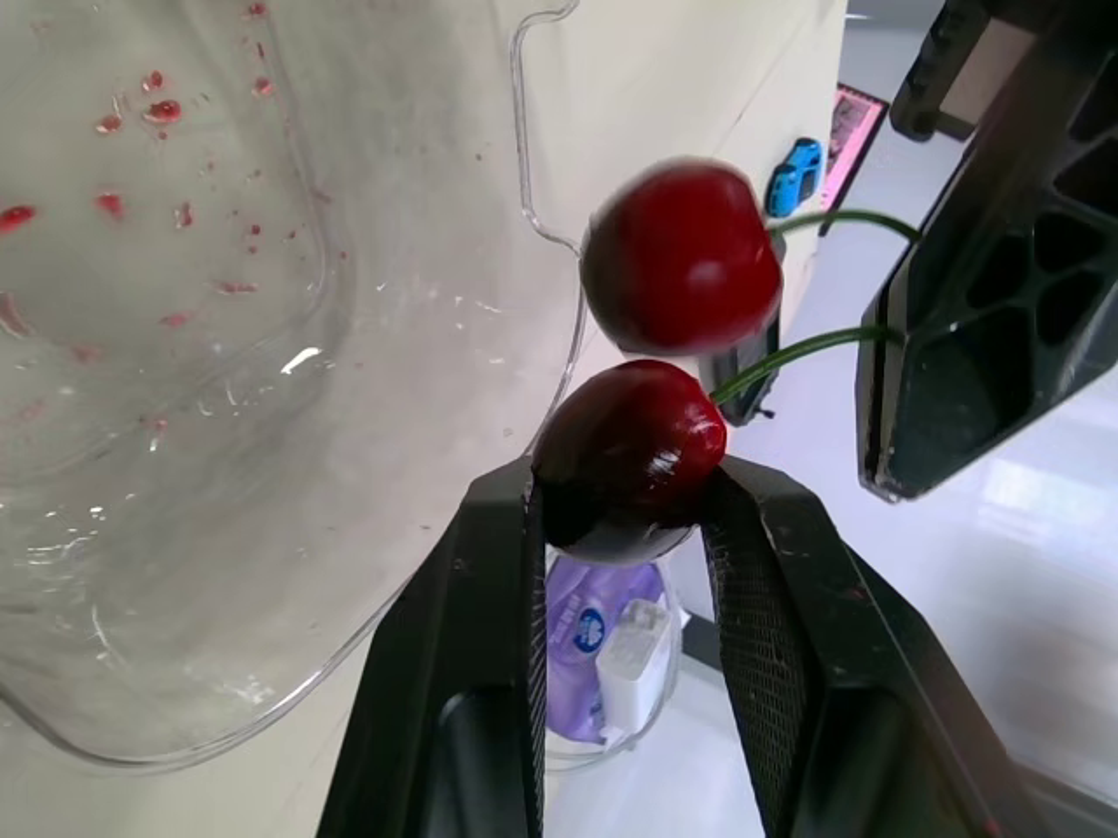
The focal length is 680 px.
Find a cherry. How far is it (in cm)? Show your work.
Position in the image: (682, 269)
Opposite edges: (643, 174), (709, 351)
Size in the image = √((709 - 643)² + (351 - 174)²) = 189 px
Actual size ≈ 2.6 cm
Distance = focal length · actual size / size in the image = 680 · 2.6 / 189 = 9.4 cm
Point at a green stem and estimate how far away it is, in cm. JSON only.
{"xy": [863, 332], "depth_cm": 9.6}
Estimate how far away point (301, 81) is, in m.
0.169
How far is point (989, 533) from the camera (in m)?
0.816
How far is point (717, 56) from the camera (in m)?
0.397
